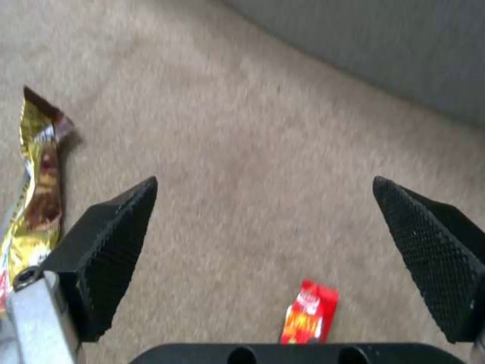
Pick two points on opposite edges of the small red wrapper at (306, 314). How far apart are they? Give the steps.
Real size ≈ 4.2 cm
Edges: (287, 309), (332, 322)
Size in the image = √((332 − 287)² + (322 − 309)²) = 47 px
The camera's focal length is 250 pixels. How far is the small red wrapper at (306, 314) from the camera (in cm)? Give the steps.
Distance = focal length × real size / size in the image = 250 × 4.2 / 47 = 22.3 cm
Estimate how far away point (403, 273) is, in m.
0.250
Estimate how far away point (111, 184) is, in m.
0.281
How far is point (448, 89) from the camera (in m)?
0.305
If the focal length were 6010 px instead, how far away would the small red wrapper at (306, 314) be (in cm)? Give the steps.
Distance = focal length × real size / size in the image = 6010 × 4.2 / 47 = 537.1 cm
